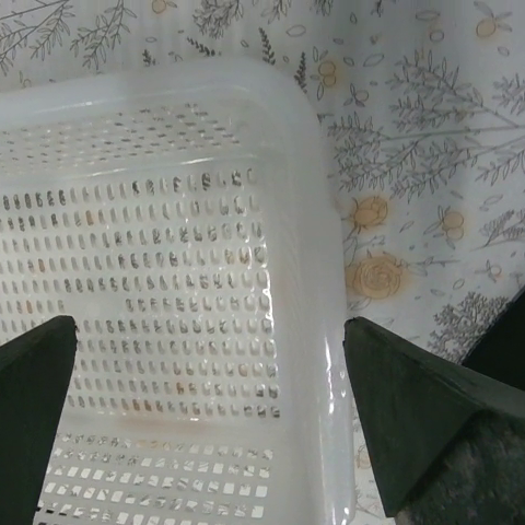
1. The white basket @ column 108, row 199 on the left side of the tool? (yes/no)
Yes
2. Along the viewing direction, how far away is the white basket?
31.8 cm
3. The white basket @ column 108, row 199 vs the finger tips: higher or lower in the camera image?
Higher
